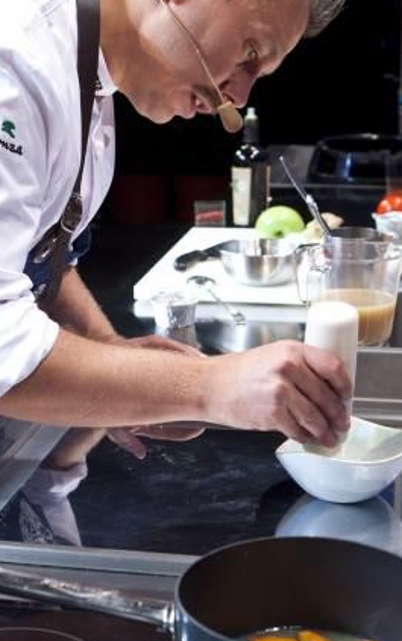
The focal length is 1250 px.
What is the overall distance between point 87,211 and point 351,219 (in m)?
1.36

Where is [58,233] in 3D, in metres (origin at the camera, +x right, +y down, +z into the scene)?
(-0.19, -0.12, 1.65)

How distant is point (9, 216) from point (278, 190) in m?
2.13

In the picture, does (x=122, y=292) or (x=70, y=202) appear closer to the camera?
(x=70, y=202)

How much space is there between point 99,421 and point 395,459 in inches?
13.2

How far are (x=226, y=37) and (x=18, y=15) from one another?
0.29m

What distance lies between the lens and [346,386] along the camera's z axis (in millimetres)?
1378

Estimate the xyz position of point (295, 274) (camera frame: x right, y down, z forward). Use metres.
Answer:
(0.18, -0.09, 2.35)

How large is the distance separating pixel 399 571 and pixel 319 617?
0.10 metres

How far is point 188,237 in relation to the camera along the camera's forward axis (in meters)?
2.75

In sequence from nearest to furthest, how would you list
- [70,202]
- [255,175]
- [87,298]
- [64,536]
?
[64,536] < [70,202] < [87,298] < [255,175]

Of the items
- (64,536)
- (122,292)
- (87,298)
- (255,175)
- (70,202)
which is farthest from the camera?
(255,175)

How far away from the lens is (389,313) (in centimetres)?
201

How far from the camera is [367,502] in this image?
57.1 inches

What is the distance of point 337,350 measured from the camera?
1443 mm

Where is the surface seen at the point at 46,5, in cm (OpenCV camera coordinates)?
(-18, -37, 146)

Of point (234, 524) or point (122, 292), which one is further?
point (122, 292)

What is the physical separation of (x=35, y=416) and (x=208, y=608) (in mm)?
412

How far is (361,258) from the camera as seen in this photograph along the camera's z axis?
204 cm

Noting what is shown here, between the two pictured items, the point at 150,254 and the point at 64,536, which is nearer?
the point at 64,536

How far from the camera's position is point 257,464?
5.19 feet

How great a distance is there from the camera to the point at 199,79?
1639mm

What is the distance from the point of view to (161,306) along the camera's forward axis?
82.2 inches
